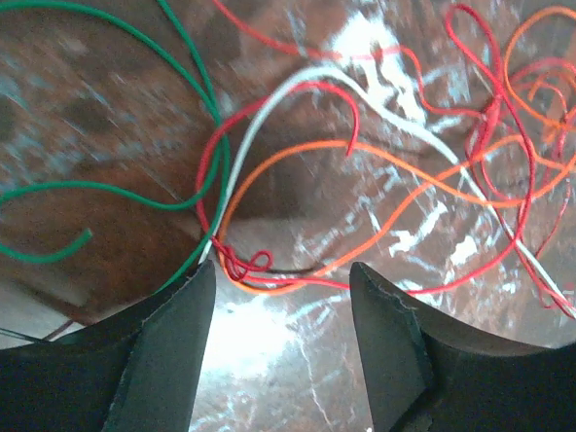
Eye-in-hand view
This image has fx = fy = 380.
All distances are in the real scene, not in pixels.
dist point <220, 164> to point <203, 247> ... 1.3 inches
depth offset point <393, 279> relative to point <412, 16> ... 1.5 inches
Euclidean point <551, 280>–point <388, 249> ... 6.8 inches
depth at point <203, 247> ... 5.7 inches
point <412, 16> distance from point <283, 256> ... 4.6 inches
